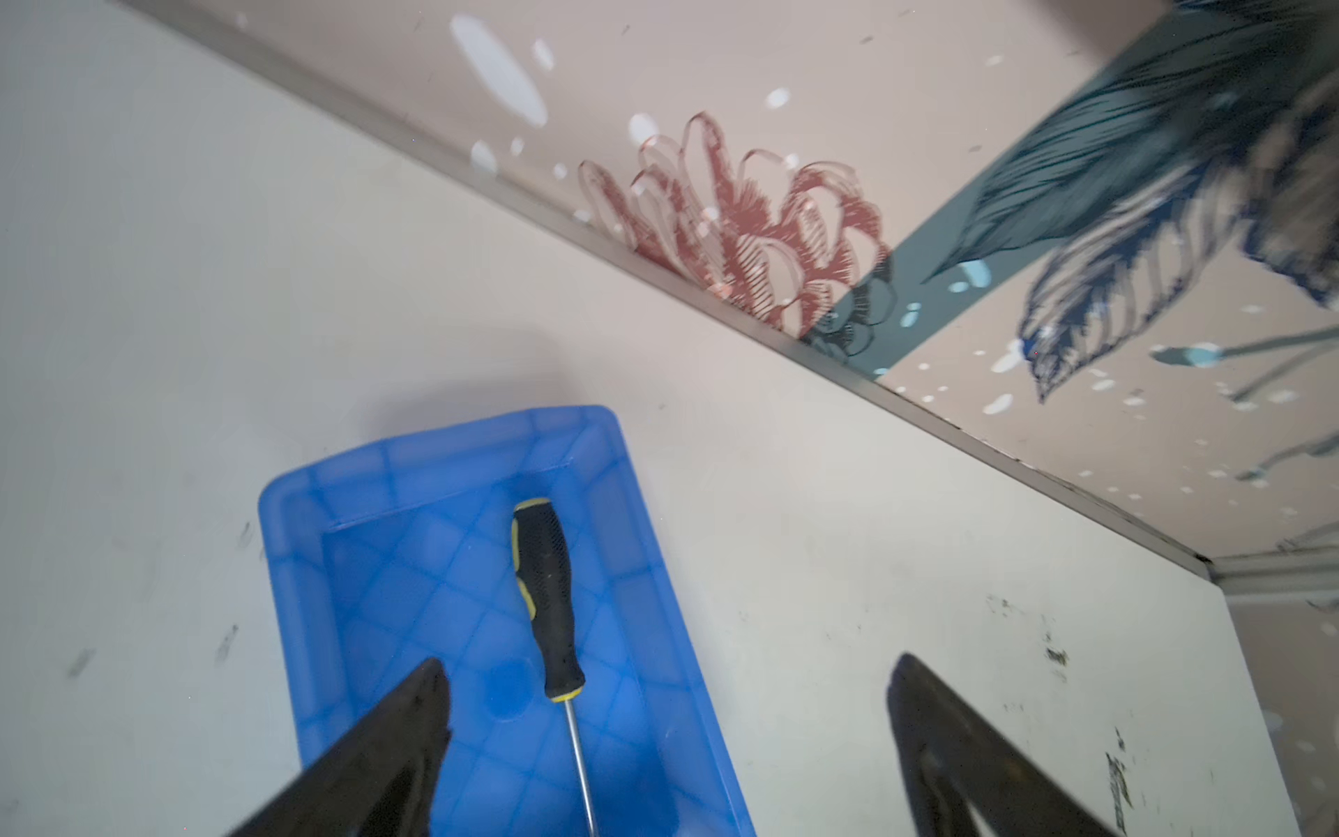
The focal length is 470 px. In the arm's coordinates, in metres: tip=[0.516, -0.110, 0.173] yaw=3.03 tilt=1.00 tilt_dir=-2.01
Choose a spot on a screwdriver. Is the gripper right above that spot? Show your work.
Screwdriver: at (547, 601)
Where the gripper would land: (521, 663)
Error right in the image ≈ 0.003 m
Error up in the image ≈ 0.024 m
Image right, in the arm's axes = (cos(yaw), sin(yaw)) = (cos(3.03), sin(3.03)) = (-0.994, 0.111)
Image up, in the arm's axes = (-sin(yaw), cos(yaw)) = (-0.111, -0.994)
Move = error right × image right + error up × image up = 0.003 × (-0.994, 0.111) + 0.024 × (-0.111, -0.994) = (-0.006, -0.024) m
New position = tip + move = (0.516, -0.110) + (-0.006, -0.024) = (0.510, -0.134) m
Distance to move = √((-0.006)² + (-0.024)²) = 0.025 m
Lined up (within 0.02 m)? 0.025 ≥ 0.02, so no
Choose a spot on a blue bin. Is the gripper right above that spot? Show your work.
Blue bin: at (289, 580)
Where the gripper would land: (521, 663)
Error right in the image ≈ -0.087 m
Error up in the image ≈ 0.024 m
Image right, in the arm's axes = (cos(yaw), sin(yaw)) = (cos(3.03), sin(3.03)) = (-0.994, 0.111)
Image up, in the arm's axes = (-sin(yaw), cos(yaw)) = (-0.111, -0.994)
Move = error right × image right + error up × image up = -0.087 × (-0.994, 0.111) + 0.024 × (-0.111, -0.994) = (0.084, -0.034) m
New position = tip + move = (0.516, -0.110) + (0.084, -0.034) = (0.600, -0.144) m
Distance to move = √(0.084² + (-0.034)²) = 0.091 m
Lined up (within 0.02 m)? 0.091 ≥ 0.02, so no
